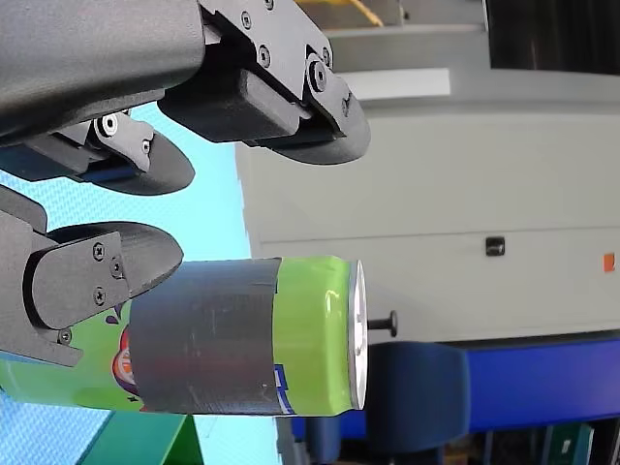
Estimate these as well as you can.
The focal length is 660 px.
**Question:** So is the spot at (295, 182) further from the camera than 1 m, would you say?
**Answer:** Yes.

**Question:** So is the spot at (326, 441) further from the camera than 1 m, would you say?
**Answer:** Yes.

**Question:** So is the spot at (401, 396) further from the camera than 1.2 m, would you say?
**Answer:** Yes.

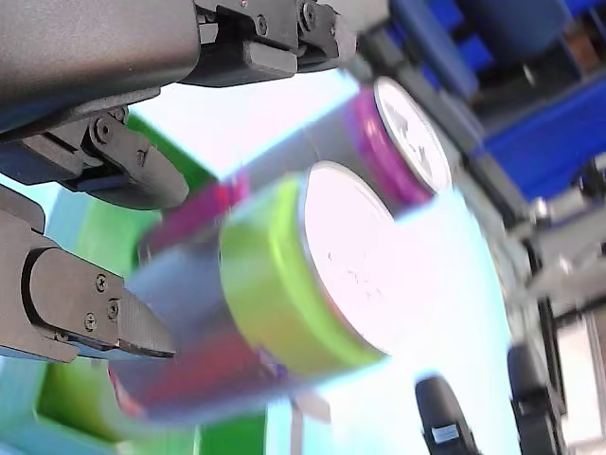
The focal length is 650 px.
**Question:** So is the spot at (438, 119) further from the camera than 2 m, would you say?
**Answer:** Yes.

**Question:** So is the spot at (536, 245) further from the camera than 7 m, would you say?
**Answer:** No.

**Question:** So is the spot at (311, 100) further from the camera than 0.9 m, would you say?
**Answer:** No.

